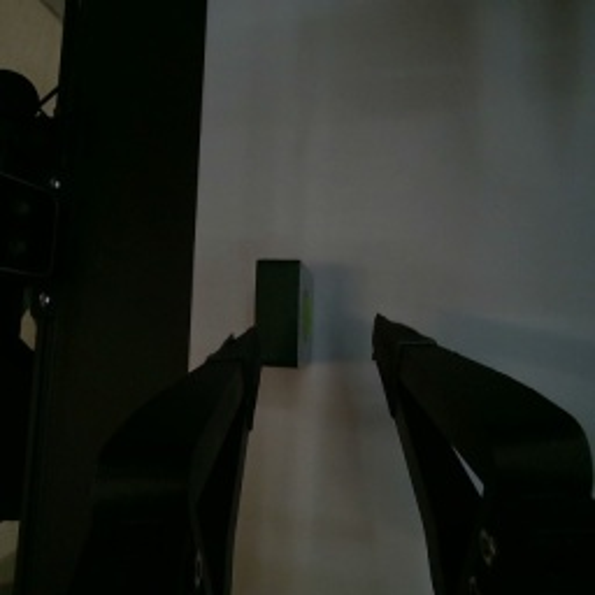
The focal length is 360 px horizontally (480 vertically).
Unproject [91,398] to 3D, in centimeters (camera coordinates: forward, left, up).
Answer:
(21.0, 12.1, -4.4)

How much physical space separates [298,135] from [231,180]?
4.1 centimetres

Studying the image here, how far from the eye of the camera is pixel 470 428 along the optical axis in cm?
7.8

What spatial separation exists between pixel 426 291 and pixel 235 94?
0.131 meters

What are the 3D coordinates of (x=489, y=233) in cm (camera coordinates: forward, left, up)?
(17.4, -9.1, 2.3)

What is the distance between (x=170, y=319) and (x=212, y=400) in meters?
0.124

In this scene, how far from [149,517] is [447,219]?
160 millimetres

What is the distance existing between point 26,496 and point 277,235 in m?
0.192

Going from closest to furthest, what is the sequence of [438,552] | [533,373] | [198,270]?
[438,552]
[533,373]
[198,270]

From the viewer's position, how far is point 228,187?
201 mm

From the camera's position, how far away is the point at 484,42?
0.590 ft

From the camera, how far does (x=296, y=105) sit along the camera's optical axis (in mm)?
197

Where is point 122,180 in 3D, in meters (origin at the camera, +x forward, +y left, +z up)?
(0.216, 0.106, 0.053)

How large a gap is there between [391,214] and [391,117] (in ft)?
0.126

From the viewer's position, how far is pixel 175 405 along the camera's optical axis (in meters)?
0.089

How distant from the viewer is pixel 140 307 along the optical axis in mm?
208

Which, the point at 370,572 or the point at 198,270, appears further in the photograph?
the point at 198,270

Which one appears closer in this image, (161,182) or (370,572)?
(370,572)

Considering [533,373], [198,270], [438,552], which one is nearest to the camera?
[438,552]

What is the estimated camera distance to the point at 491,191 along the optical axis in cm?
17.5

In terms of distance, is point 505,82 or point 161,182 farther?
point 161,182

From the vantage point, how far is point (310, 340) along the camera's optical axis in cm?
18.1

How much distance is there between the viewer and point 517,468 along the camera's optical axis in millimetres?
71
